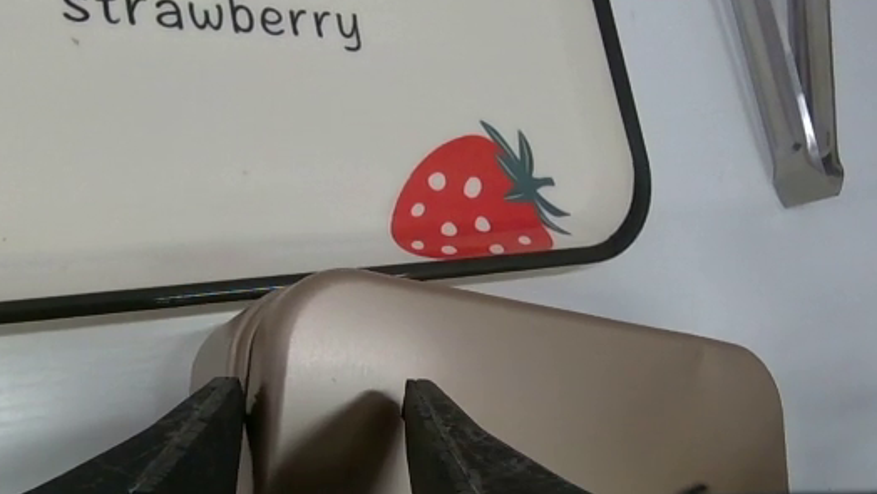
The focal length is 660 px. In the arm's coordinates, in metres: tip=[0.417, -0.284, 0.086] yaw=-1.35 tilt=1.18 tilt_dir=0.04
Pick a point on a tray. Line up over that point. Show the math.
Tray: pixel (87, 109)
Spot straight below the gripper: (322, 390)
Gap right in the picture: about -0.056 m
Gap up in the picture: about 0.094 m
Picture right, in the arm's axes = (cos(yaw), sin(yaw)) = (cos(-1.35), sin(-1.35)) = (0.219, -0.976)
Picture up, in the arm's axes = (-sin(yaw), cos(yaw)) = (0.976, 0.219)
Move = gap right * picture right + gap up * picture up = -0.056 * (0.219, -0.976) + 0.094 * (0.976, 0.219) = (0.079, 0.075) m
New position = tip + move = (0.417, -0.284) + (0.079, 0.075) = (0.496, -0.209) m
Length of the move = sqrt(0.079^2 + 0.075^2) = 0.109 m
Lined up before moving (within 0.02 m)? 0.109 >= 0.02, so no
